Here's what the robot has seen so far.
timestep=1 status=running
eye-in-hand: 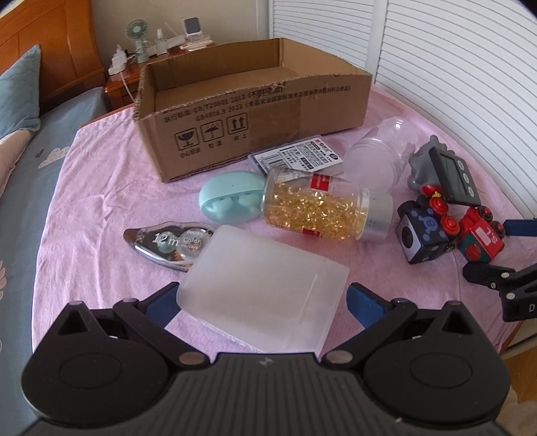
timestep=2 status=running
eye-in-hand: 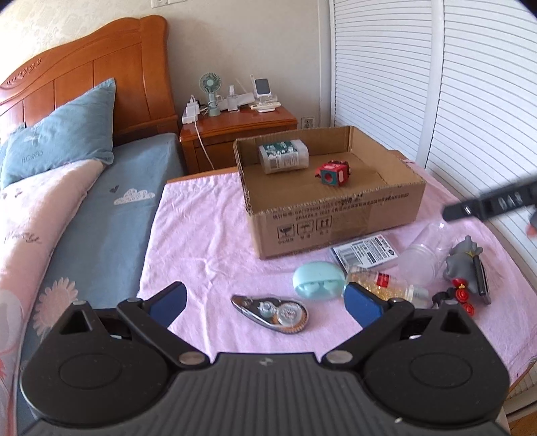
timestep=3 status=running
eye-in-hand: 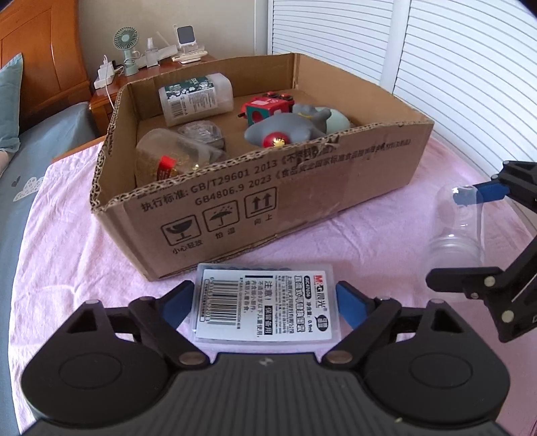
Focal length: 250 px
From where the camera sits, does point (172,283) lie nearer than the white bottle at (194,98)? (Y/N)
Y

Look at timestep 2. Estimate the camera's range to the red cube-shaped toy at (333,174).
I'd say 38.2 cm.

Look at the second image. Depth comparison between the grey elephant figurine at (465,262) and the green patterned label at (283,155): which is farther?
Farther: the green patterned label

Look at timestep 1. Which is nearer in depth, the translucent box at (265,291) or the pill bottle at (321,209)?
The translucent box.

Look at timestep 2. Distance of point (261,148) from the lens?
Its depth is about 44.9 cm.

